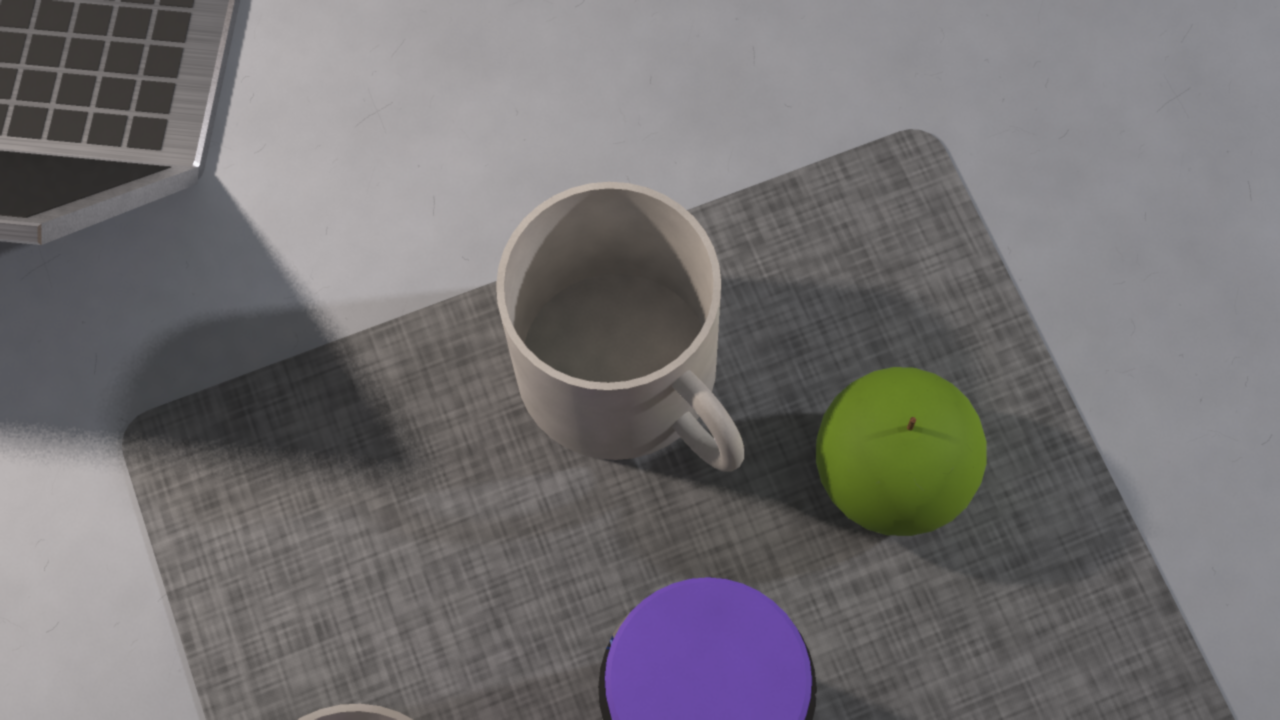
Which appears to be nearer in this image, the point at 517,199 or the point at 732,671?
the point at 732,671

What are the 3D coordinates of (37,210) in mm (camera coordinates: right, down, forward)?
(-227, -56, 690)

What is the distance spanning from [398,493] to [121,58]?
0.828 ft

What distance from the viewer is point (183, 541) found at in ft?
2.61

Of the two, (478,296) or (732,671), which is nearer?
(732,671)

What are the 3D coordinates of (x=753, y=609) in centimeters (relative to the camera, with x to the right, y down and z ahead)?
(4.0, 8.8, 64.6)

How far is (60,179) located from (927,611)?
1.343 ft

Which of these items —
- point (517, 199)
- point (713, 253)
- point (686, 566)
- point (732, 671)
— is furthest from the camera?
point (517, 199)

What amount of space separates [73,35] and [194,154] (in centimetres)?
8.9

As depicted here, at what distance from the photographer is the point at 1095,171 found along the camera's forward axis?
2.784 ft

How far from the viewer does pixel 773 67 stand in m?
0.87

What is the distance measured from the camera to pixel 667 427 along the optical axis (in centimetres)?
78.1

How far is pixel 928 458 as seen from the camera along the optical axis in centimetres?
73.5

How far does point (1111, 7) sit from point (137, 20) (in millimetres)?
466

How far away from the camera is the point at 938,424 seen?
739 mm

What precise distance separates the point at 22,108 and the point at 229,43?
10.0 centimetres

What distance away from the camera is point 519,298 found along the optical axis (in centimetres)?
78.0

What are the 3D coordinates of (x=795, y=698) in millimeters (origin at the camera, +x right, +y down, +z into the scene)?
(54, 117, 635)

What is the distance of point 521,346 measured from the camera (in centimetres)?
72.2

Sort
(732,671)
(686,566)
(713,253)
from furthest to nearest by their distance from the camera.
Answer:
1. (686,566)
2. (713,253)
3. (732,671)

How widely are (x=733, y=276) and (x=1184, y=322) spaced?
0.20 meters

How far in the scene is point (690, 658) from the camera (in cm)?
64.0
